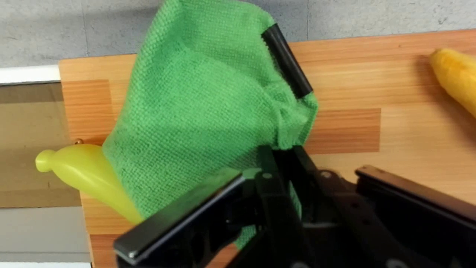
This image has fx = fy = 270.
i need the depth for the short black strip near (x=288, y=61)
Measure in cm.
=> It's roughly 16.7 cm from the lens.
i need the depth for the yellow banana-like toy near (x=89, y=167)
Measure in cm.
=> It's roughly 18.7 cm from the lens.
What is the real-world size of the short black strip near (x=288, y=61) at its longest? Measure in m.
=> 0.047 m end to end.
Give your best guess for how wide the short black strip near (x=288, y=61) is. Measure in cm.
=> About 1.2 cm across.
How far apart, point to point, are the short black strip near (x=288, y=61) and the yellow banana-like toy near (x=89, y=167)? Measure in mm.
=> About 150 mm.
